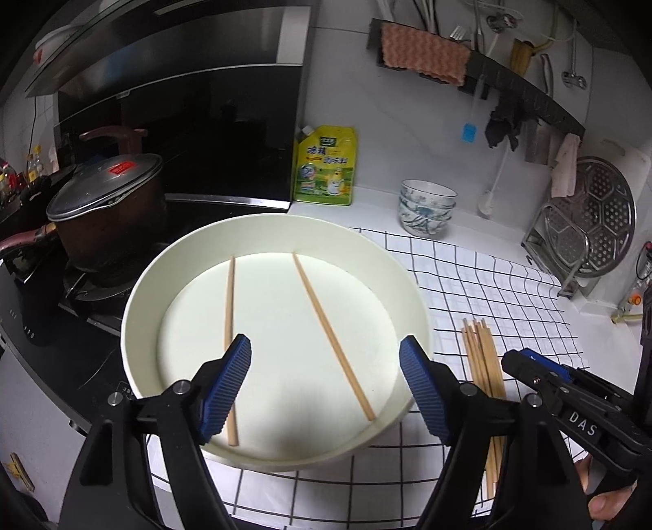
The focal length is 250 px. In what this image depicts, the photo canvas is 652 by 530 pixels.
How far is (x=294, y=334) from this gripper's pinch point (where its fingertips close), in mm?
131

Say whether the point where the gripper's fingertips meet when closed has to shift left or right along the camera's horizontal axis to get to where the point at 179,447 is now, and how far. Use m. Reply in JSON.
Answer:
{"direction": "left", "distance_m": 0.039}

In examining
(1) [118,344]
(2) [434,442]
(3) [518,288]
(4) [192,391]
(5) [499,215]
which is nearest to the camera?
(4) [192,391]

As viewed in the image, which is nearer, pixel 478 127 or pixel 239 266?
pixel 239 266

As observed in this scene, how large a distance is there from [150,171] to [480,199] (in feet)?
2.243

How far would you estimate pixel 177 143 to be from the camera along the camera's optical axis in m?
0.429

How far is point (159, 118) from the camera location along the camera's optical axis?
1.263 ft

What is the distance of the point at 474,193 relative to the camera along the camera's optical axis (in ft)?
1.721

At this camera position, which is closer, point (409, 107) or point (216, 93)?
point (216, 93)

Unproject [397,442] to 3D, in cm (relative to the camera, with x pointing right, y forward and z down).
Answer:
(6.9, 19.4, 16.4)

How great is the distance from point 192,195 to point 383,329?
511mm

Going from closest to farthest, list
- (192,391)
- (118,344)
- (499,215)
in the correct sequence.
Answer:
(192,391)
(118,344)
(499,215)

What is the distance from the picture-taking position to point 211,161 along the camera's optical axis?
0.460 metres

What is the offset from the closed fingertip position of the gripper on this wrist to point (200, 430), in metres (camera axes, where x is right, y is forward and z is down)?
(-0.039, -0.071, 0.014)

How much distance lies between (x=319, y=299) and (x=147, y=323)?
198 millimetres

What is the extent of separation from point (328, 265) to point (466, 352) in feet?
0.741

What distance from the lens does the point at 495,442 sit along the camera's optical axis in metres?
0.183

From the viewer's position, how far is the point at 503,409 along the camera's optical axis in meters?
0.062

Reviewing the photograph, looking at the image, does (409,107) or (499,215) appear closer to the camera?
(409,107)

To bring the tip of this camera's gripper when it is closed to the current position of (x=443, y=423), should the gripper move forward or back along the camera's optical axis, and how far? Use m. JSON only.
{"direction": "back", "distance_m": 0.068}

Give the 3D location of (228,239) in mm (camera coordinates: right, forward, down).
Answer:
(-127, 308, -45)

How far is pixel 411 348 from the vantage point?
0.338 feet

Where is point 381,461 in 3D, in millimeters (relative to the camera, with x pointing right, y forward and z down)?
(52, 179, 174)

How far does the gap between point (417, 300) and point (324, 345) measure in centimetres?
10.5

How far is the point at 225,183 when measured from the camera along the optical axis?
49.3 centimetres

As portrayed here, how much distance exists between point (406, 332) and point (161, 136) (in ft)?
2.015

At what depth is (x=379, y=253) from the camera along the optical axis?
0.955 feet
